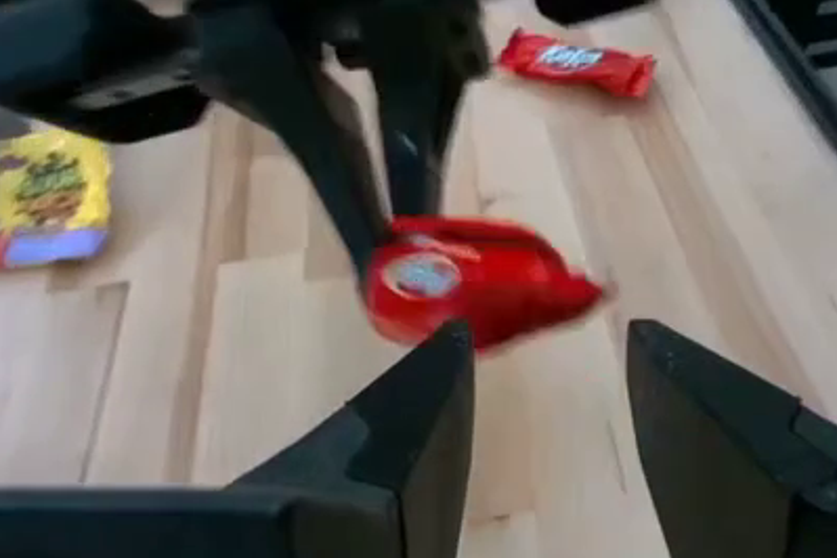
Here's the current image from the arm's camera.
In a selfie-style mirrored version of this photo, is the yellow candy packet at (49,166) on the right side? yes
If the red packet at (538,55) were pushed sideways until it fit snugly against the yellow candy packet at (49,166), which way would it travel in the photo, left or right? left
